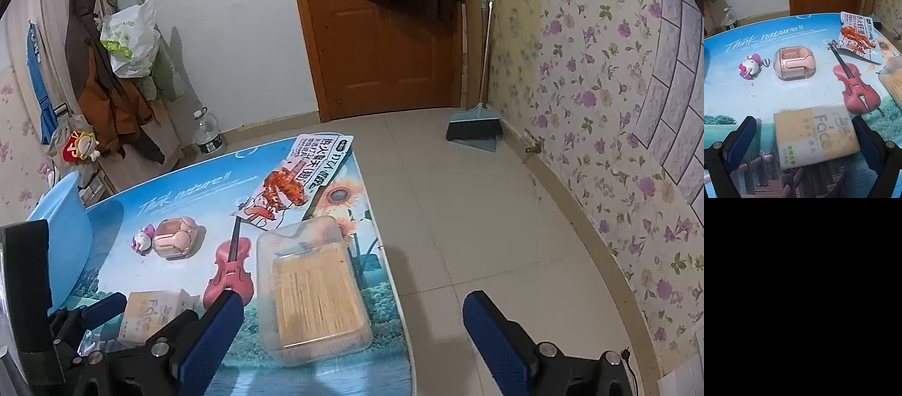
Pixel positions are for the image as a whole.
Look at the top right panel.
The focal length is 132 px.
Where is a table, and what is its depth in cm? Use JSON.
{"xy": [718, 98], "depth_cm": 14.0}
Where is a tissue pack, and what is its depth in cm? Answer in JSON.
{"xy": [816, 137], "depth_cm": 9.0}
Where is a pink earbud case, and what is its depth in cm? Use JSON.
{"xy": [794, 62], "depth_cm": 13.7}
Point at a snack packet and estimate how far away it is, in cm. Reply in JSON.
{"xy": [858, 34], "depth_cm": 20.6}
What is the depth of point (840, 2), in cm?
131.5
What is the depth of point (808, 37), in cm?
21.0
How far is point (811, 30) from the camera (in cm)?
22.5
